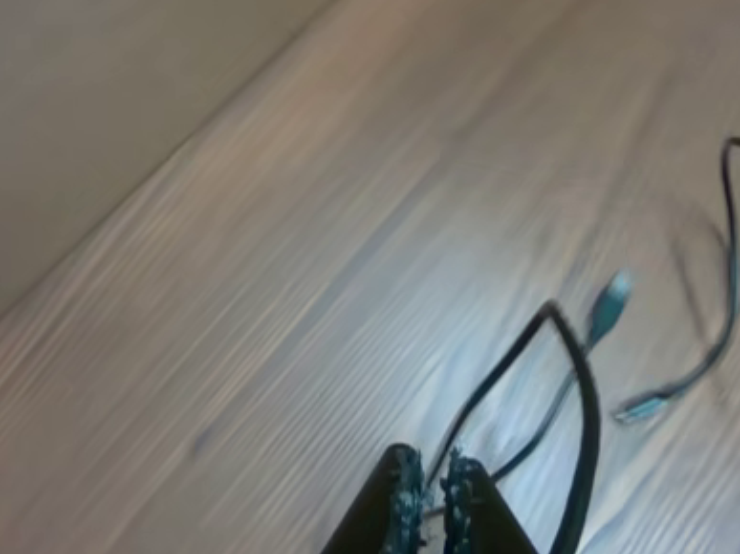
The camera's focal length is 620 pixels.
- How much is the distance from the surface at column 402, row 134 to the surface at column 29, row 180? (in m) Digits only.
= 0.243
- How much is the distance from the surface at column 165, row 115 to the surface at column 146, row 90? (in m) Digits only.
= 0.026
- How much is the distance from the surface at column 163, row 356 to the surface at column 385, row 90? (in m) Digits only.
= 0.247
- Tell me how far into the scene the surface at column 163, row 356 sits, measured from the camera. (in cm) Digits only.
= 41.8
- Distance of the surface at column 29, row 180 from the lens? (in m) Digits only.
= 0.408
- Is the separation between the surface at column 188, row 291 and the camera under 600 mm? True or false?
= true
